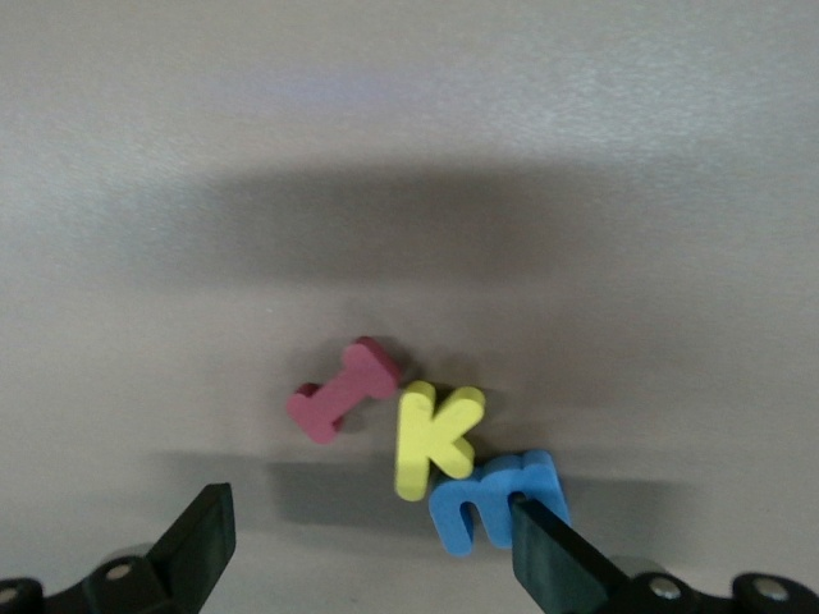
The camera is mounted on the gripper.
Which direction word would mislead someone about where the red squiggle is relative to the blue letter, right or left? right
Which direction should a lid resting on the red squiggle be shifted in the image to cover the blue letter instead, right or left? right
In a top-to-bottom list of what's in the photo, would the blue letter be placed after the red squiggle? yes
